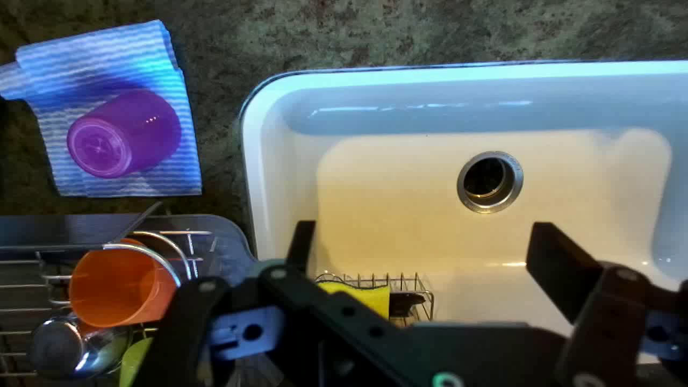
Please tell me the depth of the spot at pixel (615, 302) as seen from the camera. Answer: Roughly 9.6 cm.
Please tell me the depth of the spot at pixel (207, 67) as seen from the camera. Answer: Roughly 40.0 cm.
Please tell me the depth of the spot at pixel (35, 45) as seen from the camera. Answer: Roughly 35.9 cm.
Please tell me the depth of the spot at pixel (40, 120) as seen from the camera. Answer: Roughly 41.3 cm.
